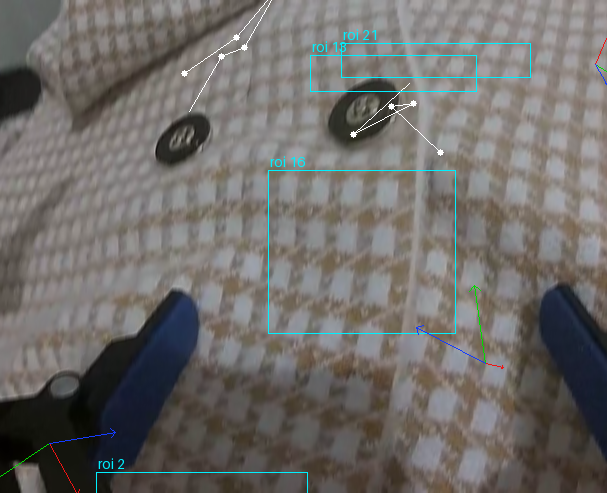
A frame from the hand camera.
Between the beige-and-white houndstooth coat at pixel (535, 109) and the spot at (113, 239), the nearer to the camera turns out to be the beige-and-white houndstooth coat at pixel (535, 109).
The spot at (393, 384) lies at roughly 0.094 m from the camera.
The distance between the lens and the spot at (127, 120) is 0.203 m.
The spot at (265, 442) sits 0.097 m from the camera.
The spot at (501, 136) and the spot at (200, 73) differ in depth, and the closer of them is the spot at (501, 136).
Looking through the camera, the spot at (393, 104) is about 0.132 m away.
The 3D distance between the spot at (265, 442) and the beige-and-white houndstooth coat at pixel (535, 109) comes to 0.124 m.
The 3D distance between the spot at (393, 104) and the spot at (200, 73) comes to 0.108 m.
